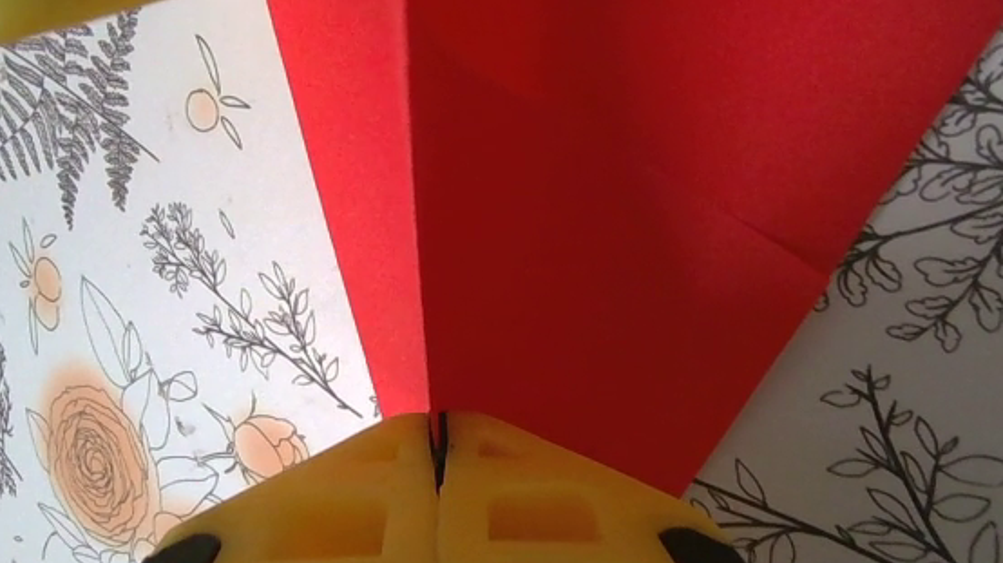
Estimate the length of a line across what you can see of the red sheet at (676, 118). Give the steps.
Real span ≈ 8.6 cm
Endpoints: (303, 118), (929, 118)
Apparent span = 929 − 303 = 626 px
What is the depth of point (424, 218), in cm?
10.7
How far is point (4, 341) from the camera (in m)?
0.176
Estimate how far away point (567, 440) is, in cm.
9.9
